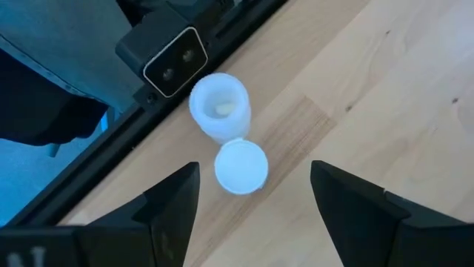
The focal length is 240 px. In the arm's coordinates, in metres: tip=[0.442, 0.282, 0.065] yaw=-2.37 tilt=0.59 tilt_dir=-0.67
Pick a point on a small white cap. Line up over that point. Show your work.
Small white cap: at (241, 163)
Going straight down, the gripper lands at: (260, 173)
Gap right in the picture ≈ -0.010 m
Gap up in the picture ≈ 0.004 m
Picture right, in the arm's axes = (cos(yaw), sin(yaw)) = (cos(-2.37), sin(-2.37)) = (-0.717, -0.697)
Picture up, in the arm's axes = (-sin(yaw), cos(yaw)) = (0.697, -0.717)
Move = gap right × picture right + gap up × picture up = -0.010 × (-0.717, -0.697) + 0.004 × (0.697, -0.717) = (0.010, 0.004) m
Goal = tip + move = (0.442, 0.282) + (0.010, 0.004) = (0.452, 0.286) m
Distance to move = √(0.010² + 0.004²) = 0.011 m
Lined up before moving (within 0.02 m)? 0.011 < 0.02, so yes
